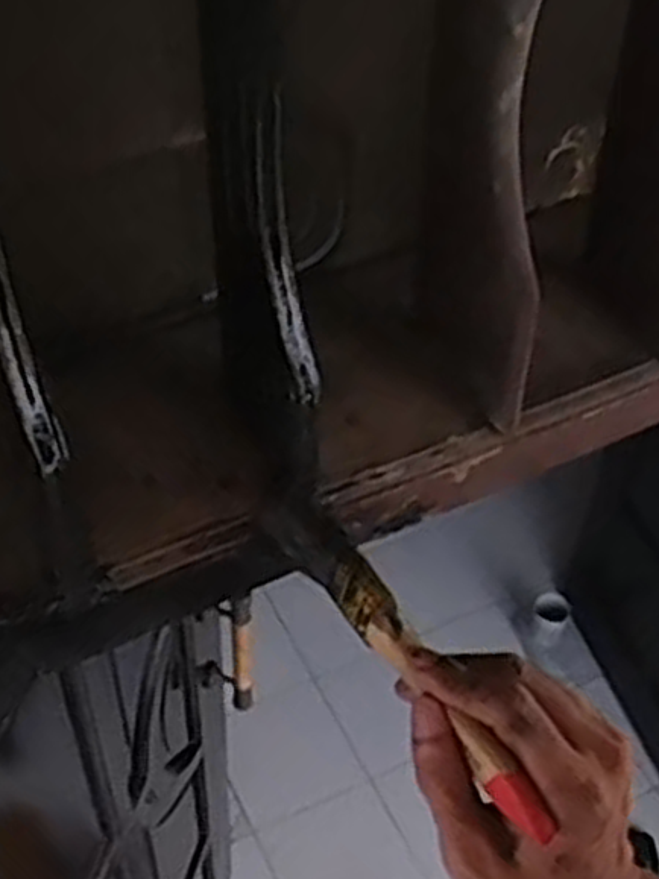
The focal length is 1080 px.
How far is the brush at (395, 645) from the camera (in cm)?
42.7
